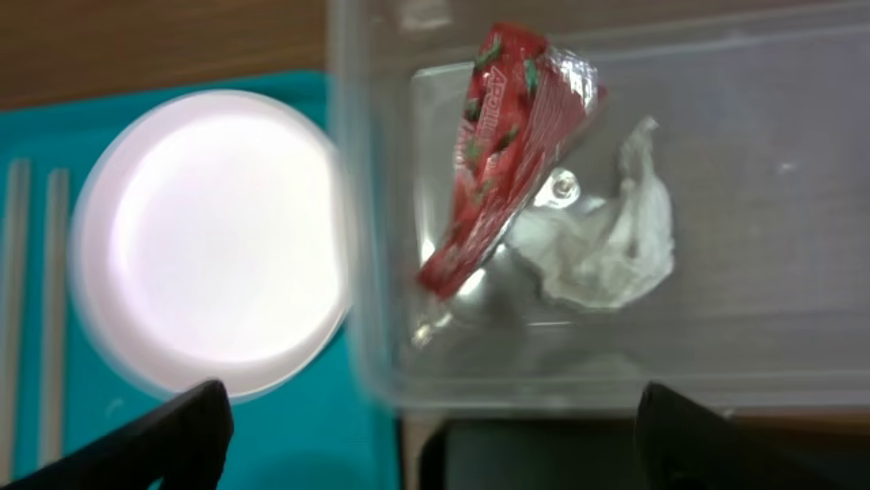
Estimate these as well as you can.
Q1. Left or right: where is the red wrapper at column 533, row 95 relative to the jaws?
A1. right

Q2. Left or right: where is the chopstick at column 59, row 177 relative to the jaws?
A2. left

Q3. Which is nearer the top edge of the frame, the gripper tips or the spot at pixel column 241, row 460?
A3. the gripper tips

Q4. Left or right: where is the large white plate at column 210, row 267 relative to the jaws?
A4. left

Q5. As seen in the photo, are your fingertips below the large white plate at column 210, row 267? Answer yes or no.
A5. yes

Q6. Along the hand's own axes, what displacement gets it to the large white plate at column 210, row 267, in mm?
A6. left by 142, then down by 59, then forward by 176

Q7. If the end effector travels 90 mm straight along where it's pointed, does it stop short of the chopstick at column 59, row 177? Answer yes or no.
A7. yes

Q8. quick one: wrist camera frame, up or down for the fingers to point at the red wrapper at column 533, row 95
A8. up

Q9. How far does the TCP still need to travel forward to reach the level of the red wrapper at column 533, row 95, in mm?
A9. 148

